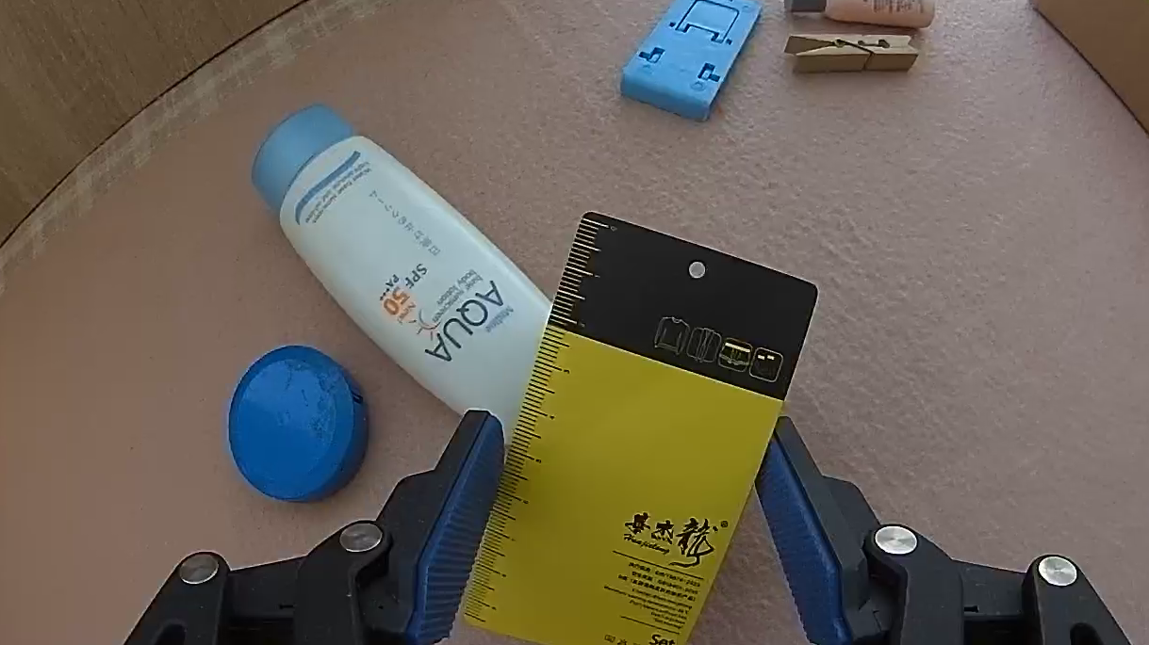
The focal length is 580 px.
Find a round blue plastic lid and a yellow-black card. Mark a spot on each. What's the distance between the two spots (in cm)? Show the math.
Round blue plastic lid: at (297, 418), depth ≈ 15.3 cm
Yellow-black card: at (669, 346), depth ≈ 11.3 cm
Offset across the image ≈ 11.4 cm
Depth offset = 15.3 - 11.3 = 4.0 cm
Straight-line distance = √(offset across the image² + depth offset²) = √(11.4² + 4.0²) = 12.1 cm
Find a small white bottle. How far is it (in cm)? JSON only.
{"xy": [418, 278], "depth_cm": 15.9}
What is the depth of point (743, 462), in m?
0.110
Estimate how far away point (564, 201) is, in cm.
20.0
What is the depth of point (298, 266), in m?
0.191
